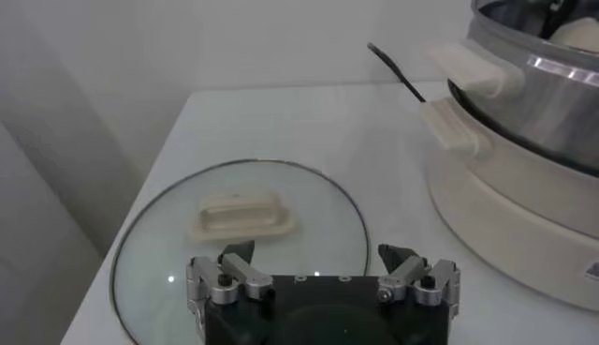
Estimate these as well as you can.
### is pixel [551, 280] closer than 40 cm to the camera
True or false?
True

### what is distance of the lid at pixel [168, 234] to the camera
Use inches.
Around 14.0 in

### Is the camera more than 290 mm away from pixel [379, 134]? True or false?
True

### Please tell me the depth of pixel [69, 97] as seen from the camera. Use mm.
Around 627 mm

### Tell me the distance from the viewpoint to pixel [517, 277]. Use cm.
Around 30.2 cm

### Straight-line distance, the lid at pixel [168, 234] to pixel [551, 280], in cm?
Around 39.4 cm

